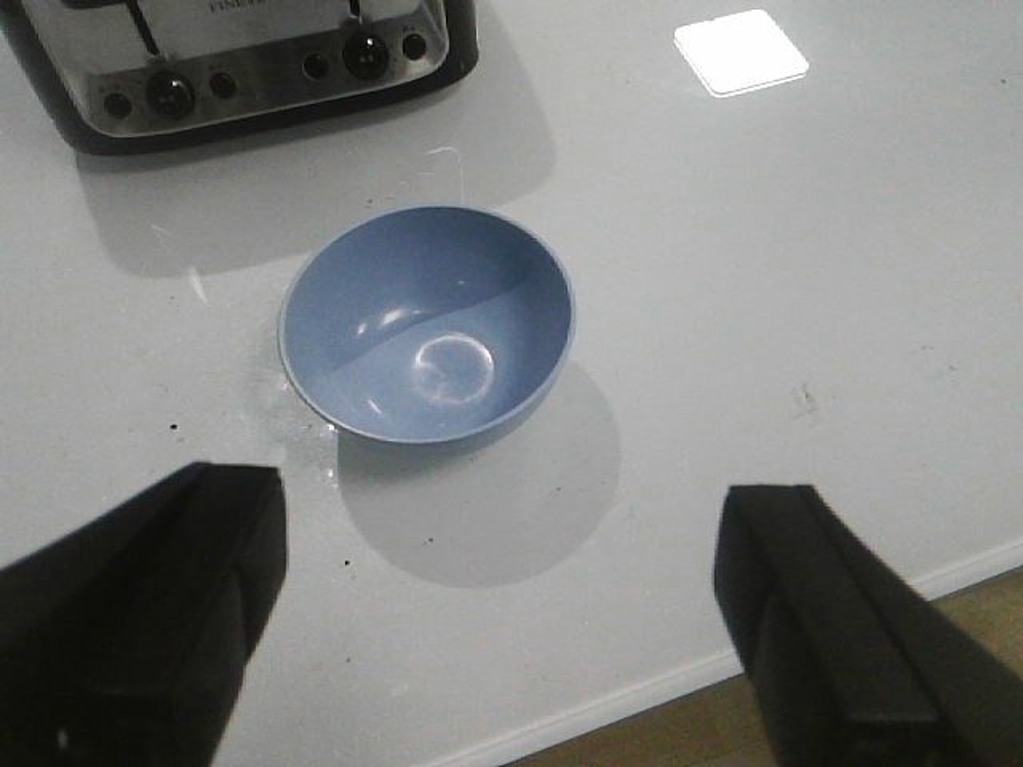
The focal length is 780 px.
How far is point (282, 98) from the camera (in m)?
0.479
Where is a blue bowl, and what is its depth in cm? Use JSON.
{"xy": [427, 320], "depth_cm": 41.3}
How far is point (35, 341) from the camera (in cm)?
42.3
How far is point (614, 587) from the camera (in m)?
0.339
